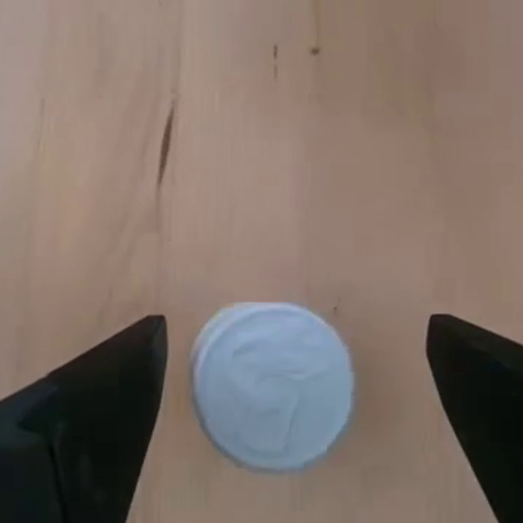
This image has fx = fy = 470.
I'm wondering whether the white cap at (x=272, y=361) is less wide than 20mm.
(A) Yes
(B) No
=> B
